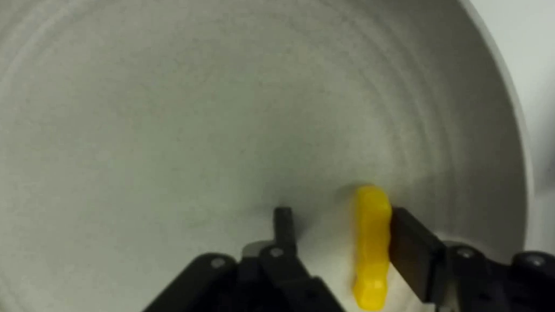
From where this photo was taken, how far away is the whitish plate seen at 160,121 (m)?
0.171 m

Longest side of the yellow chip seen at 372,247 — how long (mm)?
55 mm

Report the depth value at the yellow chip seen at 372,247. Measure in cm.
16.4 cm

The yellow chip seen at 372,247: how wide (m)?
0.014 m

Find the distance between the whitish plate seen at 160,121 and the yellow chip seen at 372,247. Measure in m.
0.104 m

